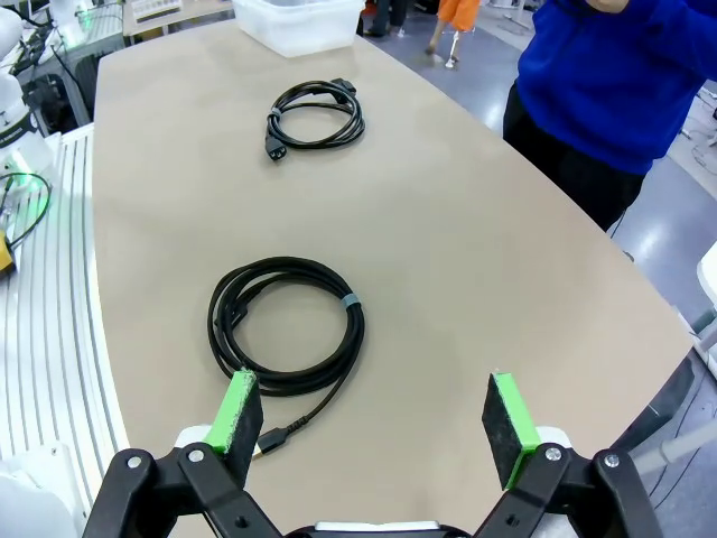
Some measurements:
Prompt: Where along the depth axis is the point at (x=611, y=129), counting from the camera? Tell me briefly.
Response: Along the camera's viewing axis, the point at (x=611, y=129) is 59.0 cm out.

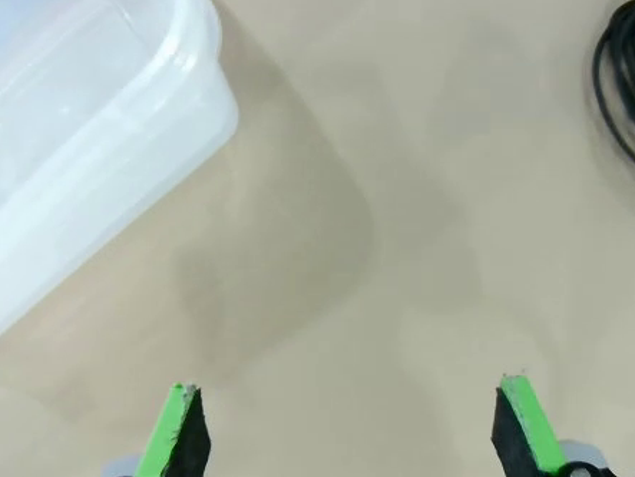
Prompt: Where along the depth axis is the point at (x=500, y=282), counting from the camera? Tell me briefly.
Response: Along the camera's viewing axis, the point at (x=500, y=282) is 25.7 cm out.

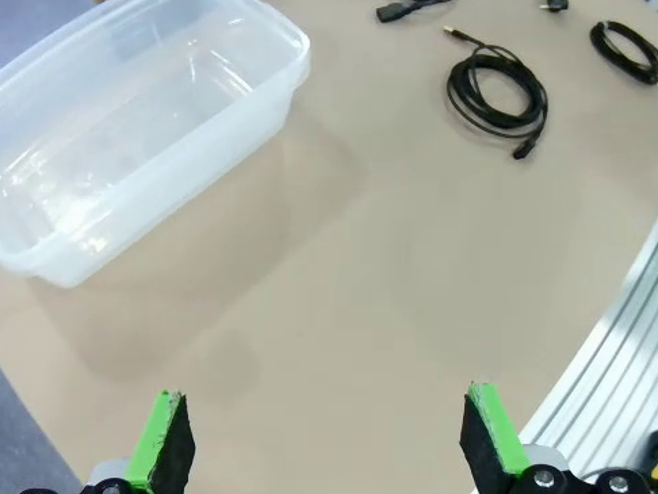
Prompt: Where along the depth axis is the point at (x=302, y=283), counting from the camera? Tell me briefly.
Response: Along the camera's viewing axis, the point at (x=302, y=283) is 45.1 cm out.

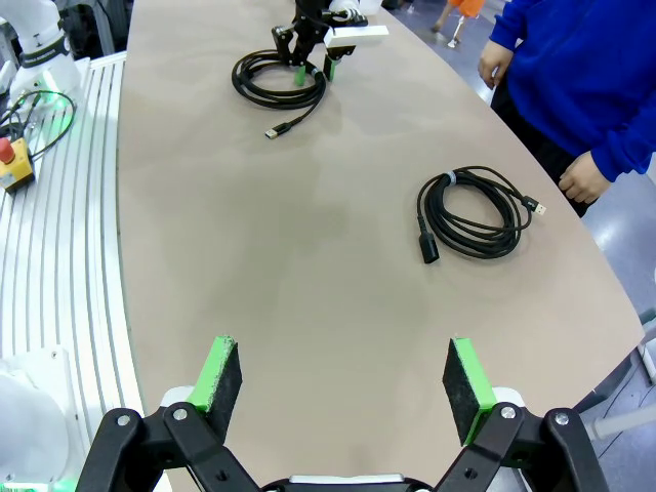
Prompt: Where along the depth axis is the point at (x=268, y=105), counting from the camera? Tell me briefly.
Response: Along the camera's viewing axis, the point at (x=268, y=105) is 48.9 cm out.

